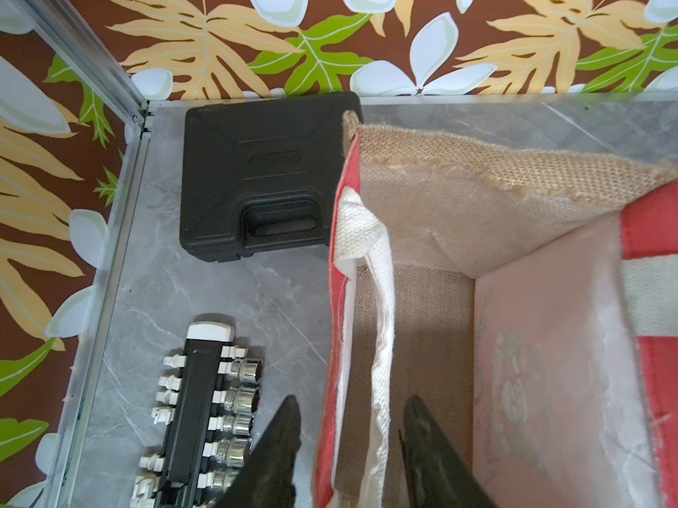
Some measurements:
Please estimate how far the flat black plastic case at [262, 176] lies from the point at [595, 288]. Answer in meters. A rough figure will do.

0.32 meters

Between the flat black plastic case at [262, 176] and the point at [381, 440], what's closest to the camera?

The point at [381, 440]

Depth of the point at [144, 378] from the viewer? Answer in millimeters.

346 millimeters

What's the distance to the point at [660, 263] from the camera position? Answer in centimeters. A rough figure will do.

14 centimeters

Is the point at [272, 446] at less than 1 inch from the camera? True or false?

False

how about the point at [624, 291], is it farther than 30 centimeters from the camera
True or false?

False

